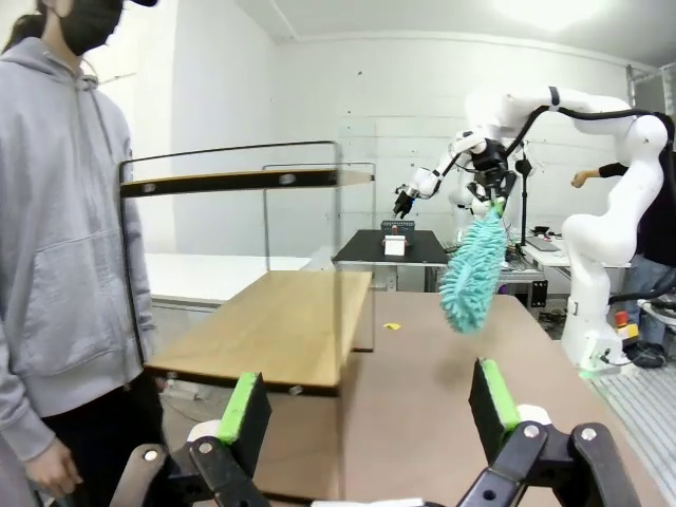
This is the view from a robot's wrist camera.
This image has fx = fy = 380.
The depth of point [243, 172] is 29 centimeters.
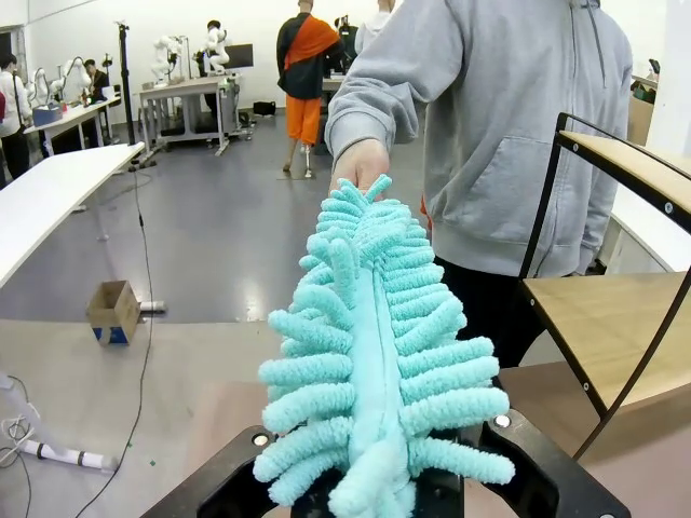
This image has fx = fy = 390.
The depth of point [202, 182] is 352 centimeters.
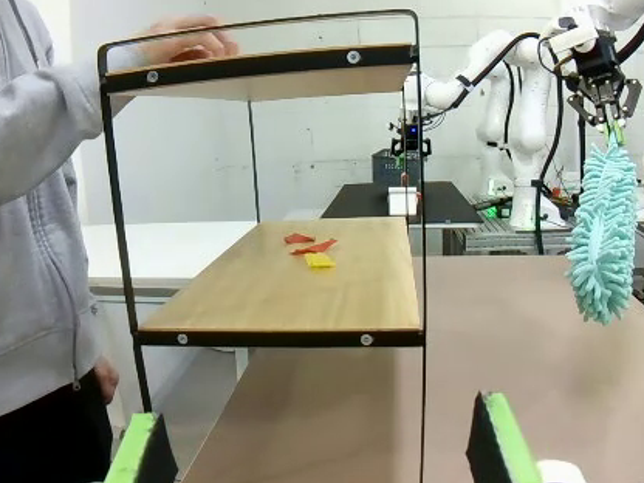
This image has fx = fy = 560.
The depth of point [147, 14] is 256 centimeters.
